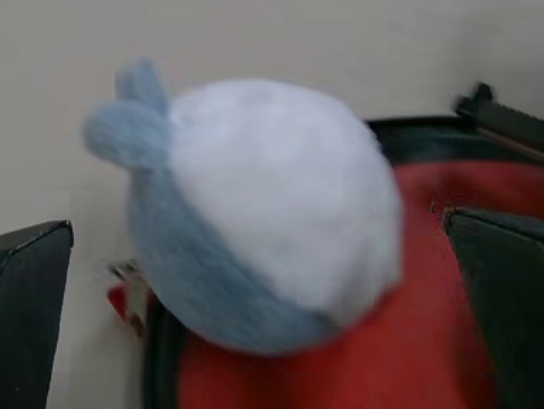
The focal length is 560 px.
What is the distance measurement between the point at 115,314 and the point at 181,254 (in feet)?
0.221

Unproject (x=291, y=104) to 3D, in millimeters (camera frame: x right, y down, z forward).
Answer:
(5, -27, 149)

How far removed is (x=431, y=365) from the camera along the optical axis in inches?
6.88

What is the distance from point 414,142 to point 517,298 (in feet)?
0.452

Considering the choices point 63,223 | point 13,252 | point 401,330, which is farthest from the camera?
point 401,330

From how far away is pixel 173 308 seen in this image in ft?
0.492

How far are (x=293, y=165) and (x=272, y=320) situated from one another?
3.8 centimetres

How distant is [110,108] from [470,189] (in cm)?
13.1

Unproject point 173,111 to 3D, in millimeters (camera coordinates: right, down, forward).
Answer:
(-26, -24, 145)

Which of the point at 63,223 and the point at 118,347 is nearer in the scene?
the point at 63,223

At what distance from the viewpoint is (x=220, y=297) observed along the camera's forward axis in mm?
139

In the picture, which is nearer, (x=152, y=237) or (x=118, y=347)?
(x=152, y=237)

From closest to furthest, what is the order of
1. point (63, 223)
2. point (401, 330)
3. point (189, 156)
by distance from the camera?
point (63, 223), point (189, 156), point (401, 330)

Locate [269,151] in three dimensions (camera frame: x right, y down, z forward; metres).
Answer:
(-0.001, -0.013, 0.137)

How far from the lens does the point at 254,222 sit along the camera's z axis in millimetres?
133

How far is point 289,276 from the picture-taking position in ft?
0.447

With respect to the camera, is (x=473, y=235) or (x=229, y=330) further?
(x=229, y=330)

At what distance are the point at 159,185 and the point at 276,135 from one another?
31 mm

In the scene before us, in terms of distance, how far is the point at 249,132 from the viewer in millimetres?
139

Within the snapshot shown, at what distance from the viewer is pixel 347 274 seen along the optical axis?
0.143 m

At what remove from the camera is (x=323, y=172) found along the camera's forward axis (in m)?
0.140

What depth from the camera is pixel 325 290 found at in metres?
0.141

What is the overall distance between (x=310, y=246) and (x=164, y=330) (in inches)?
2.72
